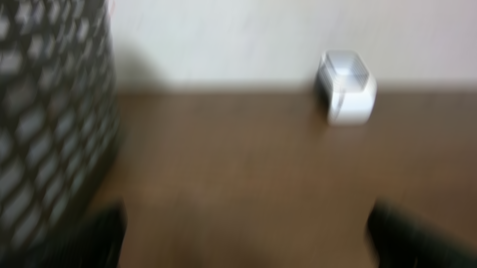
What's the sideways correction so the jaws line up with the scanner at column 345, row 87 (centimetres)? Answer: About 18.8 cm to the right.
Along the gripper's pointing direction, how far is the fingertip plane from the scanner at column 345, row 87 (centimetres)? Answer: It's 38.6 cm.
